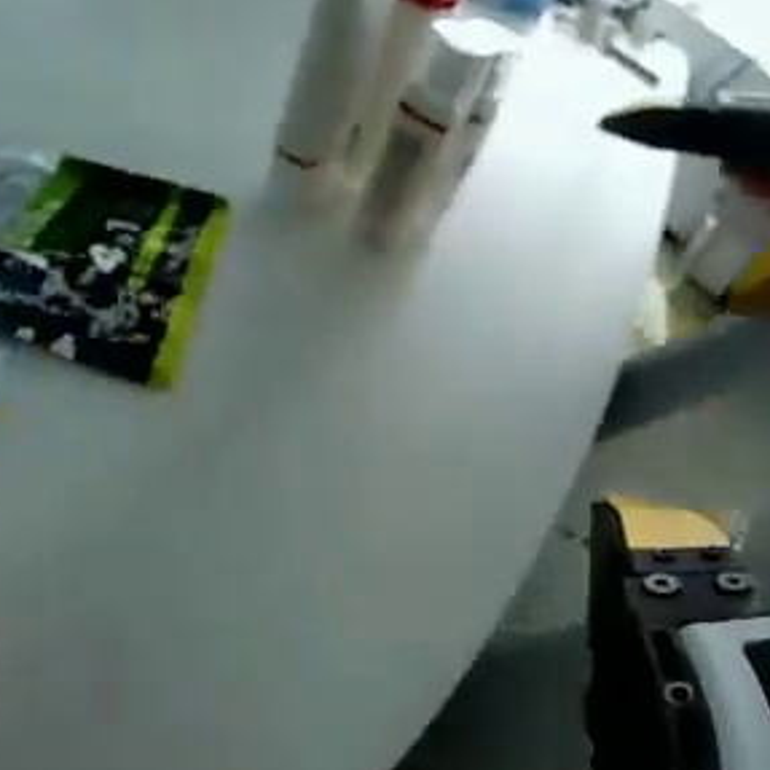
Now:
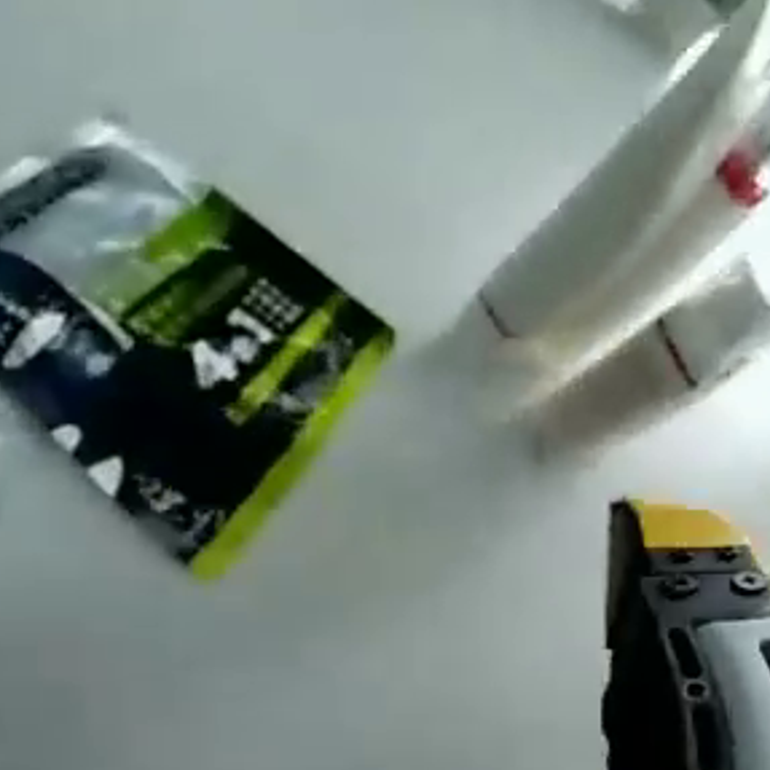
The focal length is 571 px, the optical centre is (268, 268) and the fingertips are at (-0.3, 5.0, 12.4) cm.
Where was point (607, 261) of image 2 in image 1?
[345, 81]
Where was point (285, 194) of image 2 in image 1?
[116, 138]
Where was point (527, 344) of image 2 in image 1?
[326, 168]
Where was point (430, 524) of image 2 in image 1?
[309, 309]
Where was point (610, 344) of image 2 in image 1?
[380, 140]
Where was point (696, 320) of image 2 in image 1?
[429, 93]
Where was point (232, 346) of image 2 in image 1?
[117, 242]
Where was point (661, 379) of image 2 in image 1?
[422, 141]
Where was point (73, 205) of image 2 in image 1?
out of view
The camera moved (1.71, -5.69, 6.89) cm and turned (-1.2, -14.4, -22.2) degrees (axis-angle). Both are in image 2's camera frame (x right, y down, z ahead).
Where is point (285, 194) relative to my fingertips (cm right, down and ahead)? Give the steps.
In image 1: (116, 138)
Lens distortion: too large to triangulate
Estimated depth ≈ 24.7 cm
Right of the camera = (x - centre x) × depth / focal length = (285 - 268) × 24.7 / 571 = 0.7 cm
Down from the camera = (y - centre y) × depth / focal length = (194 - 268) × 24.7 / 571 = -3.2 cm
From the fingertips = (right, down, depth) - fingertips = (0.7, -3.2, 24.7) - (-0.3, 5.0, 12.4) = (1.0, -8.2, 12.3) cm
Is that point where the fingertips would close? no
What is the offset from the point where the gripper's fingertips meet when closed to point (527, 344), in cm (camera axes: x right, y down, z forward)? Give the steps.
In image 1: (326, 168)
Lens distortion: large, but it has little effect on this depth
Corrected for the turn = (326, 168) rotated by (1.2, 14.4, 22.2) degrees = (514, 209)
Shift in y = 209 - 344 = -135 px
Pixels from centre = 209 - 268 = -59 px
Depth = (focal length × move down - pixels from centre × move ahead) / shift = (571 × (-5.69) - (-59) × 6.89) / (-135) = (-3248.99 - (-406.51)) / (-135) = -2842.48 / (-135) = 21.1 cm
Right of the camera ≈ 10.3 cm
Down from the camera ≈ 3.0 cm
From the fingertips = (right, down, depth) - fingertips = (10.3, 3.0, 21.1) - (-0.3, 5.0, 12.4) = (10.6, -2.0, 8.7) cm
Is that point where the fingertips would close? no
